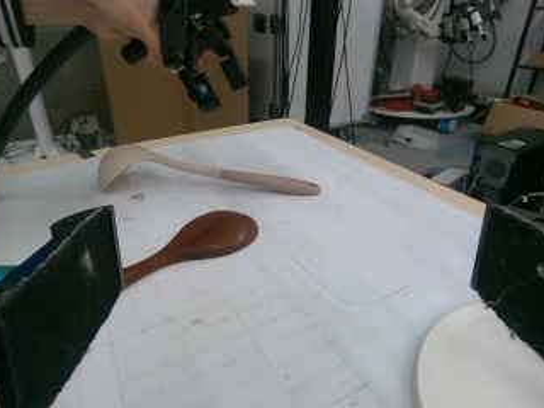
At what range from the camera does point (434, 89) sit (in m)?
2.81

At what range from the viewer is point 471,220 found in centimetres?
42.8

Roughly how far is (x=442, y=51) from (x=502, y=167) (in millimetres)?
1982

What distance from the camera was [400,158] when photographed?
2.29 metres

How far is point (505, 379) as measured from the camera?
0.771ft

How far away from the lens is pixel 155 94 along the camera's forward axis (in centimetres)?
181.9

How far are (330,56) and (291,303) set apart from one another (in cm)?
131.4

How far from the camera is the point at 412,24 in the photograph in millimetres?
2512

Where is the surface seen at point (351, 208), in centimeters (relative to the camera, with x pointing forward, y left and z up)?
(45.0, -9.4, -0.5)

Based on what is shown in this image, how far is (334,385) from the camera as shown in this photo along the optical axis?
0.795 feet

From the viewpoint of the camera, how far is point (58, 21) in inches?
13.83

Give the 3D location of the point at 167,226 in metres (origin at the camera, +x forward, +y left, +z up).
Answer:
(0.410, 0.118, -0.026)

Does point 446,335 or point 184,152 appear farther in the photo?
point 184,152

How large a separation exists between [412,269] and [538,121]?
2338 millimetres

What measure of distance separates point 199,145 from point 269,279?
0.38 metres

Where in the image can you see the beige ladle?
(186, 170)

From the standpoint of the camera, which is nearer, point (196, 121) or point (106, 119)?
point (196, 121)

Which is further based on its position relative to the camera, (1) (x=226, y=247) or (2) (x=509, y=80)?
(2) (x=509, y=80)
